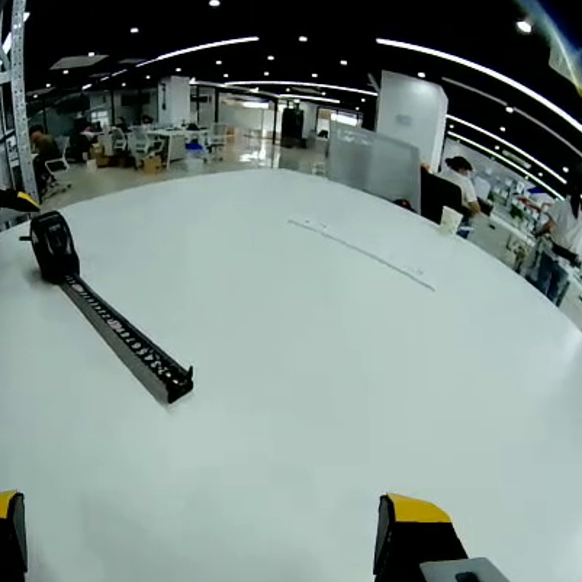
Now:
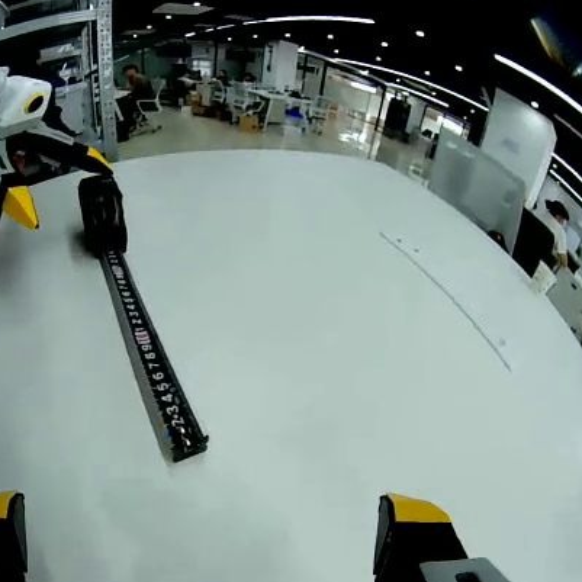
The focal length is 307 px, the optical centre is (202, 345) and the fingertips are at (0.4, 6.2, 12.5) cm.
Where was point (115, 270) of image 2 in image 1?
[75, 287]
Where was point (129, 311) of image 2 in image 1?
[97, 310]
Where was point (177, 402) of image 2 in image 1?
[158, 359]
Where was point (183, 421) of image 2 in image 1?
[167, 369]
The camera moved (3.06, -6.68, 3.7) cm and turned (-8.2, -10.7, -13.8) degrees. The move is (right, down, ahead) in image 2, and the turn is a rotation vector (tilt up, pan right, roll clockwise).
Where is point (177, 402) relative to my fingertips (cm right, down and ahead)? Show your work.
Same point in image 1: (158, 359)
Lens distortion: small
Without the rotation = (158, 359) rotated by (8.2, 10.7, 13.8) degrees = (218, 311)
Disparity in y = 311 - 402 = -91 px
Pixels from centre = 311 - 345 = -34 px
Depth = (focal length * move down - pixels from centre * move ahead) / disparity = (307 * (-6.68) - (-34) * 3.7) / (-91) = (-2050.76 - (-125.8)) / (-91) = -1924.96 / (-91) = 21.2 cm
Right of the camera = (x - centre x) * depth / focal length = (177 - 202) * 21.2 / 307 = -1.7 cm
Down from the camera = (y - centre y) * depth / focal length = (402 - 345) * 21.2 / 307 = 3.9 cm
Offset = (right, down, depth) - fingertips = (-1.7, 3.9, 21.2) - (0.4, 6.2, 12.5) = (-2.1, -2.3, 8.7) cm
Would closing now pinch that exact spot? no
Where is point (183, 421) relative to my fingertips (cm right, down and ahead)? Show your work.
Same point in image 1: (167, 369)
Lens distortion: small
Without the rotation = (167, 369) rotated by (8.2, 10.7, 13.8) degrees = (225, 323)
Disparity in y = 323 - 421 = -98 px
Pixels from centre = 323 - 345 = -22 px
Depth = (focal length * move down - pixels from centre * move ahead) / disparity = (307 * (-6.68) - (-22) * 3.7) / (-98) = (-2050.76 - (-81.4)) / (-98) = -1969.36 / (-98) = 20.1 cm
Right of the camera = (x - centre x) * depth / focal length = (183 - 202) * 20.1 / 307 = -1.2 cm
Down from the camera = (y - centre y) * depth / focal length = (421 - 345) * 20.1 / 307 = 5.0 cm
Offset = (right, down, depth) - fingertips = (-1.2, 5.0, 20.1) - (0.4, 6.2, 12.5) = (-1.6, -1.2, 7.6) cm
Would closing now pinch that exact spot? no
